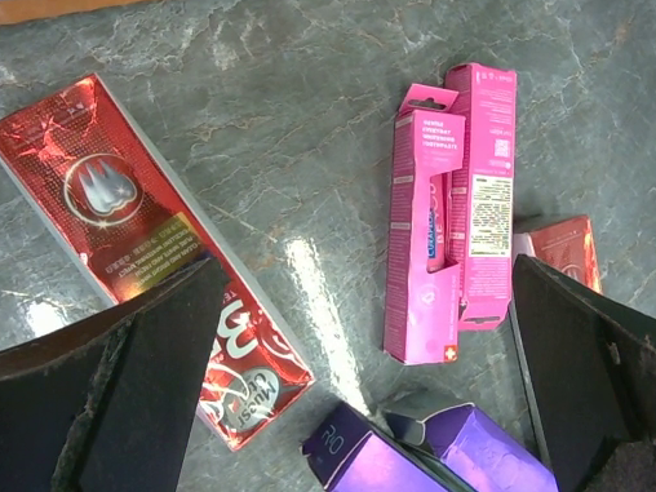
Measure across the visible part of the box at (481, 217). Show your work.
Actual size ~ 17.6 cm
Opposite edges: (481, 66), (481, 328)
Size in pixels = 328 - 66 = 262 px
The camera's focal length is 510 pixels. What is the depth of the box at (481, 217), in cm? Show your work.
Distance = focal length * actual size / size in pixels = 510 * 17.6 / 262 = 34.3 cm
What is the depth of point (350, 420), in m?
0.302
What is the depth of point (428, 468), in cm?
31.0
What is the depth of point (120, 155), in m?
0.242
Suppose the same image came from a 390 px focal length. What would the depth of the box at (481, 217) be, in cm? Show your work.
Distance = focal length * actual size / size in pixels = 390 * 17.6 / 262 = 26.2 cm
